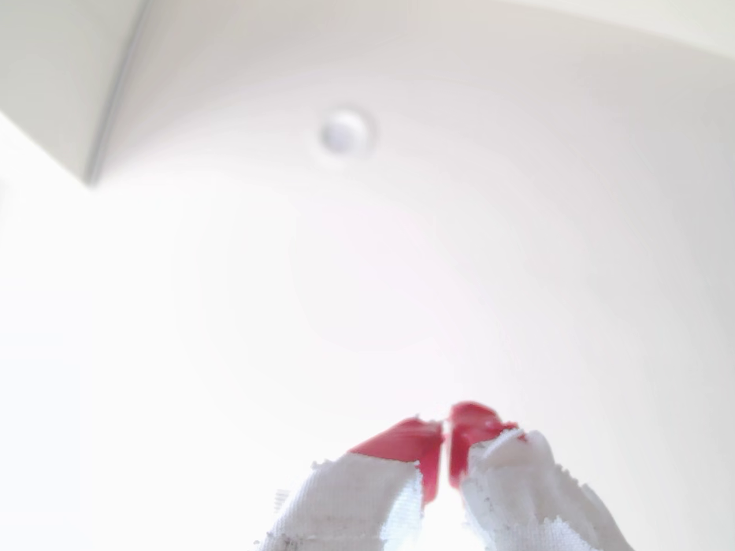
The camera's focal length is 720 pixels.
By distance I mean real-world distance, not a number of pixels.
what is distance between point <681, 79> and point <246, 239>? 43.3 centimetres
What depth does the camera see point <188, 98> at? 61.8 centimetres
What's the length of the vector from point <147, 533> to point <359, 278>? 29.4 centimetres
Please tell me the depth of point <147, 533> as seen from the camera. 56.6 centimetres
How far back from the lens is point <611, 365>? 56.7 centimetres
